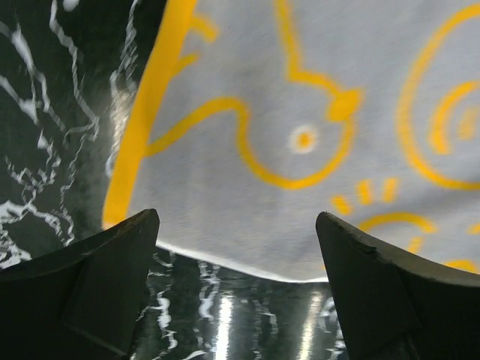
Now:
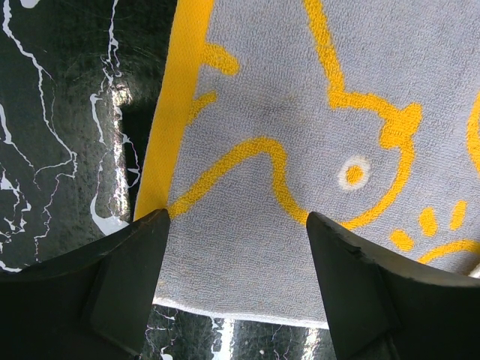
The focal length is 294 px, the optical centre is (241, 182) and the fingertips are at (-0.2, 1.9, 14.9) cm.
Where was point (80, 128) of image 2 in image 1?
[103, 100]
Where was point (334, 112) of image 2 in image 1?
[291, 84]
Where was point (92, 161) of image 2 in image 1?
[110, 126]
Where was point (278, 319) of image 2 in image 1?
[231, 263]
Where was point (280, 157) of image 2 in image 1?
[244, 116]
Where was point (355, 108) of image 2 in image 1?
[308, 83]
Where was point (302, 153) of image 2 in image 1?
[263, 114]
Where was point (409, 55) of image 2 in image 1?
[354, 47]
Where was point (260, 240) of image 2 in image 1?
[221, 186]
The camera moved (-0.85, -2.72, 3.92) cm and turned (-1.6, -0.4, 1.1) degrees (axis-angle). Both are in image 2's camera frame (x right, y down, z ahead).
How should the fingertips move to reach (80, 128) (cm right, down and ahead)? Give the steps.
Match in image 1: (103, 100)
Lens distortion: small
Without the rotation = (103, 100) rotated by (1.6, 0.4, -1.1) degrees = (103, 94)
Shift in y = 94 - 128 = -34 px
Pixels from centre = 94 - 182 = -88 px
Depth = (focal length * move down - pixels from centre * move ahead) / shift = (294 * (-2.72) - (-88) * 3.92) / (-34) = (-799.68 - (-344.96)) / (-34) = -454.72 / (-34) = 13.4 cm
Right of the camera = (x - centre x) * depth / focal length = (80 - 241) * 13.4 / 294 = -7.3 cm
Down from the camera = (y - centre y) * depth / focal length = (128 - 182) * 13.4 / 294 = -2.5 cm
From the fingertips = (right, down, depth) - fingertips = (-7.3, -2.5, 13.4) - (-0.2, 1.9, 14.9) = (-7.1, -4.4, -1.5) cm
Between the fingers? no
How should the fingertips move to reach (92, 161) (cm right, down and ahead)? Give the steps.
Match in image 1: (110, 126)
Lens distortion: small
Without the rotation = (110, 126) rotated by (1.6, 0.4, -1.1) degrees = (111, 120)
Shift in y = 120 - 161 = -41 px
Pixels from centre = 120 - 182 = -62 px
Depth = (focal length * move down - pixels from centre * move ahead) / shift = (294 * (-2.72) - (-62) * 3.92) / (-41) = (-799.68 - (-243.04)) / (-41) = -556.64 / (-41) = 13.6 cm
Right of the camera = (x - centre x) * depth / focal length = (92 - 241) * 13.6 / 294 = -6.9 cm
Down from the camera = (y - centre y) * depth / focal length = (161 - 182) * 13.6 / 294 = -1.0 cm
From the fingertips = (right, down, depth) - fingertips = (-6.9, -1.0, 13.6) - (-0.2, 1.9, 14.9) = (-6.7, -2.9, -1.3) cm
Between the fingers? no
